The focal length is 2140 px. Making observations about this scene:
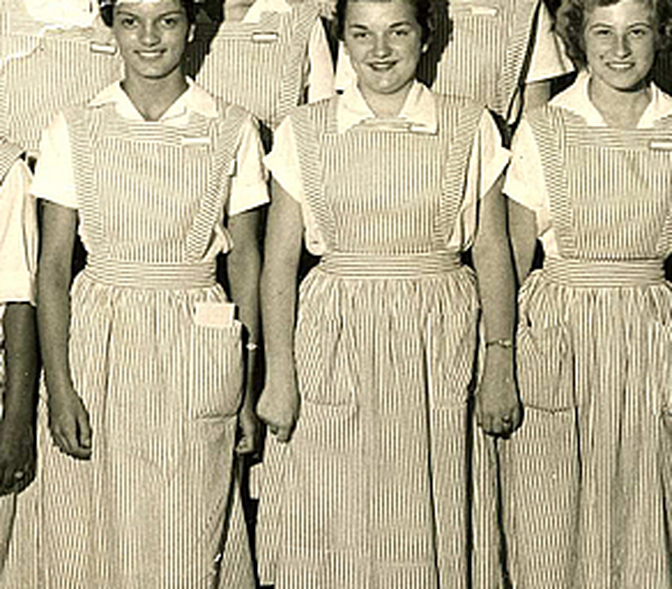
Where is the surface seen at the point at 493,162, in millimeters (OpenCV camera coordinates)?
(311, -262, 4218)

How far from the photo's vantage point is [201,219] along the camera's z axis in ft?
13.7

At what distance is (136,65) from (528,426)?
3.45 feet

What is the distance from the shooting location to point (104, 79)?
4.55 m

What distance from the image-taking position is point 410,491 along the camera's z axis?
4.21 m

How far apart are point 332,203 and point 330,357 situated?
30 centimetres

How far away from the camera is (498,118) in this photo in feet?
15.3

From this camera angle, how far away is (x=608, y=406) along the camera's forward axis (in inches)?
166

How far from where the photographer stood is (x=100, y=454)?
4.26m

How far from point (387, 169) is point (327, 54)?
2.29 feet

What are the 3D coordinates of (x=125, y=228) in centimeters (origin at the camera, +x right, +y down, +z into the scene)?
(-41, -13, 418)

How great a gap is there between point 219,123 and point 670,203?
902 millimetres

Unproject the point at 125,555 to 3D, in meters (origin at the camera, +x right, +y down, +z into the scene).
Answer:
(-0.41, 0.51, 4.24)

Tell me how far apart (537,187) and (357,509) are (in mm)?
727

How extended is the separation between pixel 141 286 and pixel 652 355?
1.01 meters

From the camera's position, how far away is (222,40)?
4.60 meters

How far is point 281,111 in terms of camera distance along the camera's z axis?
4649 mm

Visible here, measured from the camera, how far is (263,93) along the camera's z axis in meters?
4.63
